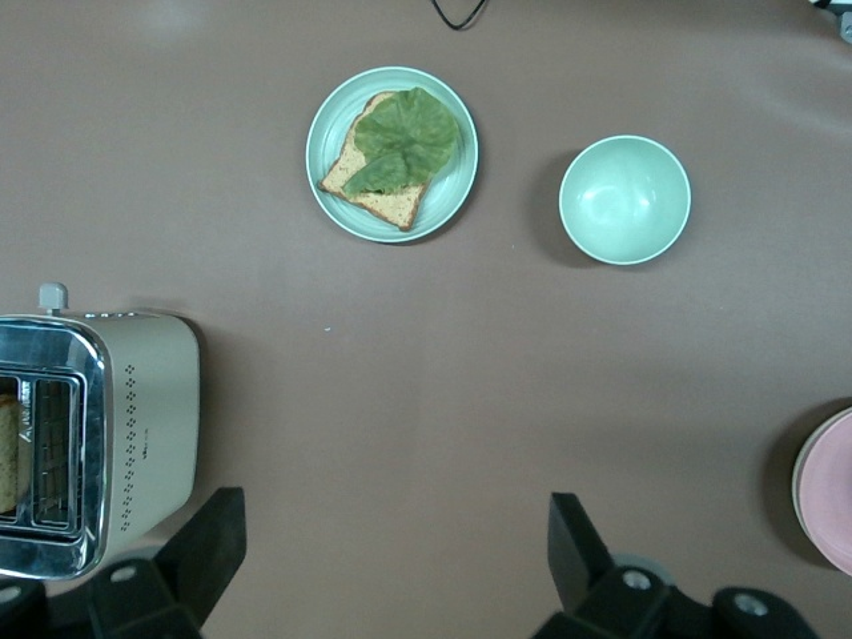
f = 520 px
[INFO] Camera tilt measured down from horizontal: 84 deg
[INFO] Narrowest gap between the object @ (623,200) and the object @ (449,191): 9.5 centimetres
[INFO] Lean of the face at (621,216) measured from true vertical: 85 deg
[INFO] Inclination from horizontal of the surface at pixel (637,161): 45 deg
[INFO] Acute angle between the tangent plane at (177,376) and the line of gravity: 0 deg
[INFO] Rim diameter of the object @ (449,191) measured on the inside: 18.8 centimetres
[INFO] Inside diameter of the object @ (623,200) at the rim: 12.5 centimetres
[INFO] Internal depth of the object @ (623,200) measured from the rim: 3.9 centimetres
